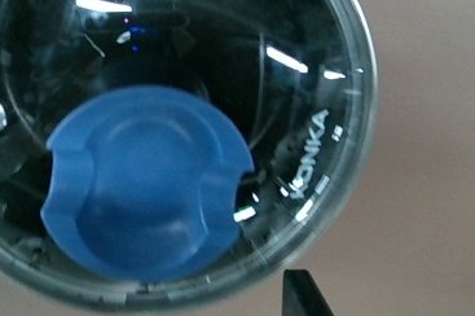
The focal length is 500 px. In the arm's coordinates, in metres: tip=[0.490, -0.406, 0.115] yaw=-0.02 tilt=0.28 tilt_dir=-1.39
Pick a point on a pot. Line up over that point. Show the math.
Pot: pixel (136, 90)
Going straight down, the gripper lands at: (136, 125)
Offset right in the picture ≈ 0.003 m
Offset up in the picture ≈ 0.066 m
Picture right, in the arm's axes = (cos(yaw), sin(yaw)) = (cos(-0.02), sin(-0.02)) = (1.000, -0.020)
Picture up, in the arm's axes = (-sin(yaw), cos(yaw)) = (0.020, 1.000)
Move = offset right × picture right + offset up × picture up = 0.003 × (1.000, -0.020) + 0.066 × (0.020, 1.000) = (0.004, 0.066) m
Target = tip + move = (0.490, -0.406) + (0.004, 0.066) = (0.494, -0.340) m
Length of the move = √(0.004² + 0.066²) = 0.066 m
Lined up before the move (within 0.02 m)? 0.066 ≥ 0.02, so no
